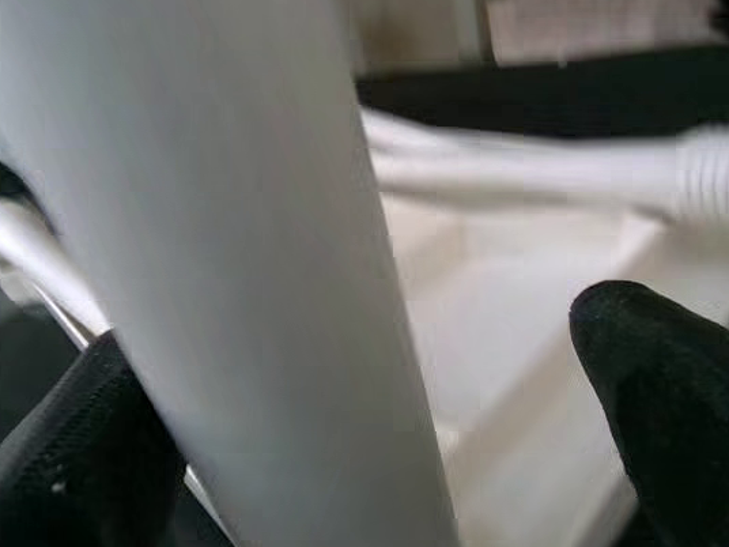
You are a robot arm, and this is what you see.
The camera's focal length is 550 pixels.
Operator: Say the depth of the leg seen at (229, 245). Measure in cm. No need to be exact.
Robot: 5 cm
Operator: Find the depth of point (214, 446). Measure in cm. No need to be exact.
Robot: 7 cm
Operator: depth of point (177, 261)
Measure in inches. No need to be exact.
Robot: 2 in
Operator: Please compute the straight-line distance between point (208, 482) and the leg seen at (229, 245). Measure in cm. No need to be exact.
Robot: 3 cm
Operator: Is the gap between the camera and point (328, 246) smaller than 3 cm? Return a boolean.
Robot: False
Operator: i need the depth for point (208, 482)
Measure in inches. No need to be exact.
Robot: 3 in
